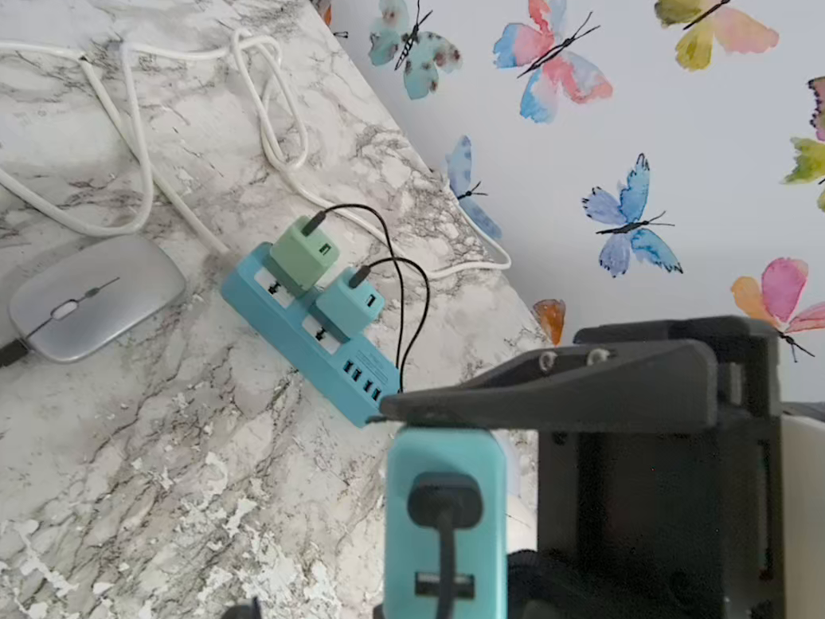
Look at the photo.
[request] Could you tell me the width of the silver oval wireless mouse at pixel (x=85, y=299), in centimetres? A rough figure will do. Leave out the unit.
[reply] 6
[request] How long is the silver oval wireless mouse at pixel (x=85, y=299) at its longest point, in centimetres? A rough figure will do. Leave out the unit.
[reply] 10
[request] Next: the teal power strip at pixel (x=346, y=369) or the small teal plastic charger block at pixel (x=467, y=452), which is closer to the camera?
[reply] small teal plastic charger block
